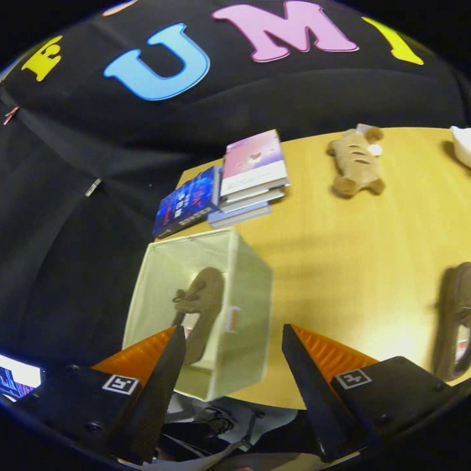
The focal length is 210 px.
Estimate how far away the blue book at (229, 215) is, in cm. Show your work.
Physical span ≈ 16.5 cm
Edges: (208, 222), (269, 204)
Span in the image = sqrt((269 - 208)^2 + (222 - 204)^2) = 64 px
Depth = focal length * physical span / span in the image = 210 * 16.5 / 64 = 54.1 cm
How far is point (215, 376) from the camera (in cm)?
20.3
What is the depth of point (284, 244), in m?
0.462
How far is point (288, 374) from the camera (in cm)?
31.2
